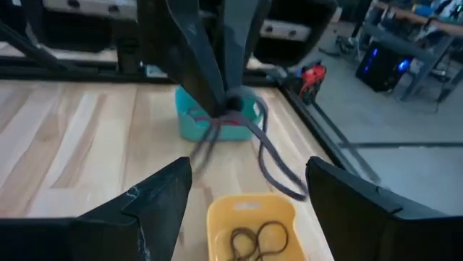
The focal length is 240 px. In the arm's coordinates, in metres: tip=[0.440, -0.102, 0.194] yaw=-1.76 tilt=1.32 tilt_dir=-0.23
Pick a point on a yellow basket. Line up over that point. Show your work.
Yellow basket: pixel (240, 210)
Spot straight below the gripper: below the picture
Gap right in the picture ≈ 0.027 m
Gap up in the picture ≈ 0.093 m
Picture right, in the arm's axes = (cos(yaw), sin(yaw)) = (cos(-1.76), sin(-1.76)) = (-0.188, -0.982)
Picture up, in the arm's axes = (-sin(yaw), cos(yaw)) = (0.982, -0.188)
Move = gap right × picture right + gap up × picture up = 0.027 × (-0.188, -0.982) + 0.093 × (0.982, -0.188) = (0.086, -0.044) m
Target = tip + move = (0.440, -0.102) + (0.086, -0.044) = (0.526, -0.146) m
Distance to move = √(0.086² + (-0.044)²) = 0.097 m
Lined up to begin with (within 0.02 m)? 0.097 ≥ 0.02, so no
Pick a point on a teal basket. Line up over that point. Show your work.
Teal basket: pixel (193, 127)
Spot straight below the gripper: below the picture
Gap right in the picture ≈ -0.047 m
Gap up in the picture ≈ 0.241 m
Picture right, in the arm's axes = (cos(yaw), sin(yaw)) = (cos(-1.76), sin(-1.76)) = (-0.188, -0.982)
Picture up, in the arm's axes = (-sin(yaw), cos(yaw)) = (0.982, -0.188)
Move = gap right × picture right + gap up × picture up = -0.047 × (-0.188, -0.982) + 0.241 × (0.982, -0.188) = (0.245, 0.001) m
Target = tip + move = (0.440, -0.102) + (0.245, 0.001) = (0.685, -0.101) m
Distance to move = √(0.245² + 0.001²) = 0.245 m
Lined up to begin with (within 0.02 m)? 0.245 ≥ 0.02, so no
